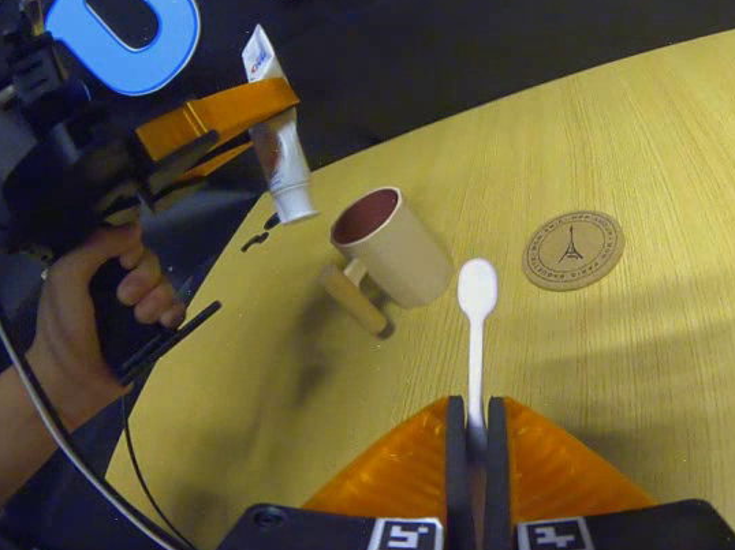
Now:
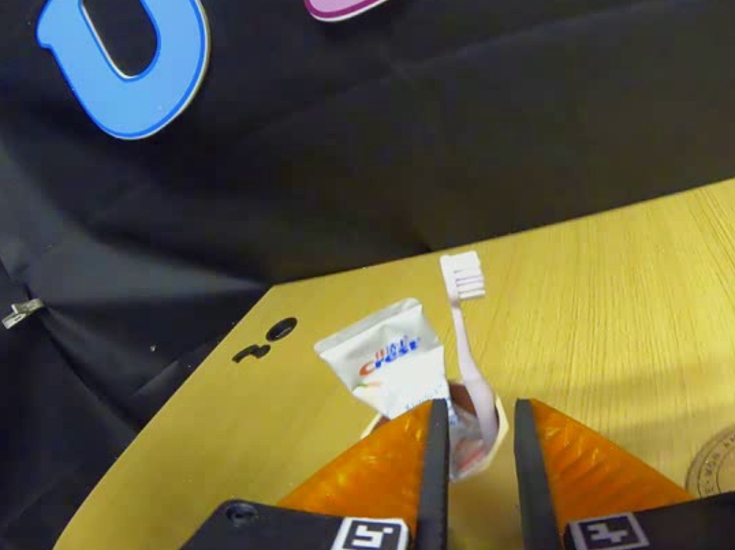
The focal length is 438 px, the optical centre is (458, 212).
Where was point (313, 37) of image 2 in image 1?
[273, 4]
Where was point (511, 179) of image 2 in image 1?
[424, 84]
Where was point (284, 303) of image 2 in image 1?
[274, 202]
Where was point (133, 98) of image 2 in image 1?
[141, 65]
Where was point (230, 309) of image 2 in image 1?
[232, 217]
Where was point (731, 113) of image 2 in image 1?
[577, 23]
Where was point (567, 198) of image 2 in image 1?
[467, 93]
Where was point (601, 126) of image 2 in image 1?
[479, 41]
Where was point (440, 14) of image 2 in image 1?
out of view
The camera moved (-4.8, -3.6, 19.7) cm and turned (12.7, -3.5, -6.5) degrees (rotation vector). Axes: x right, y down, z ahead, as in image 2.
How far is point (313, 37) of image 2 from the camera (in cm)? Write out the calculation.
In image 1: (273, 4)
Lens distortion: too large to triangulate
Depth: about 35.3 cm
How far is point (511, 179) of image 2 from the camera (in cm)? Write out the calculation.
In image 1: (424, 84)
Lens distortion: too large to triangulate
Depth: about 43.7 cm
